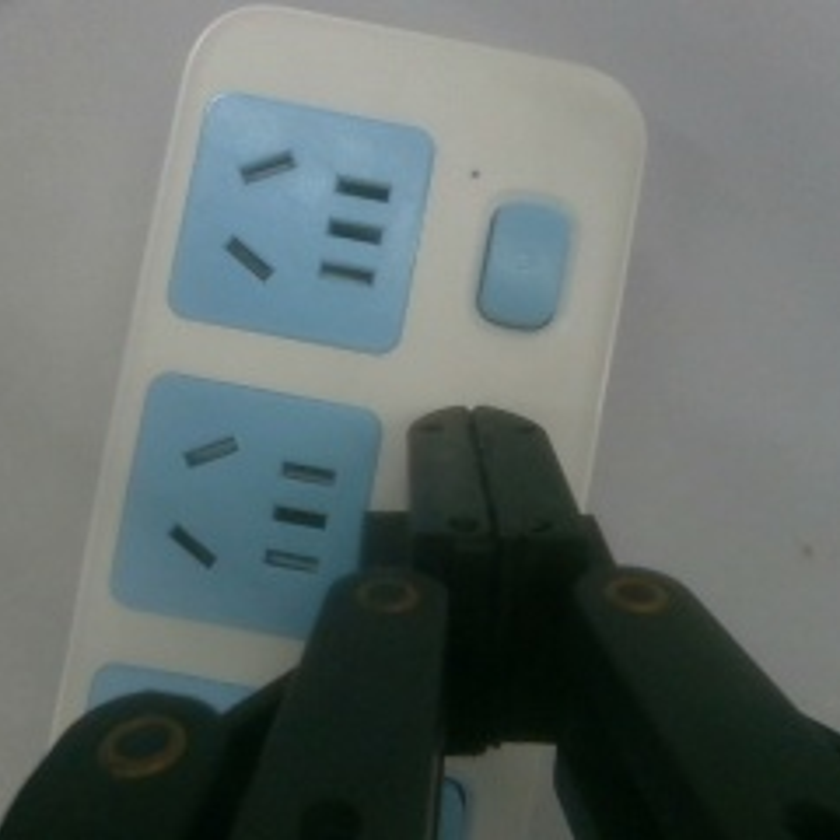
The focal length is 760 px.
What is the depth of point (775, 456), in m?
0.14
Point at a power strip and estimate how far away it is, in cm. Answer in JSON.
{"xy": [400, 201], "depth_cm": 11.1}
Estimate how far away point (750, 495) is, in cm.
14.0
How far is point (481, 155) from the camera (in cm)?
11.1
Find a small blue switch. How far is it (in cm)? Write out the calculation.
Position in the image: (530, 250)
Edge pixels: (513, 328), (538, 201)
Size in the image = √((538 − 513)² + (328 − 201)²) = 129 px
True size ≈ 1.9 cm
Depth = focal length × true size ÷ size in the image = 760 × 1.9 ÷ 129 = 11.2 cm
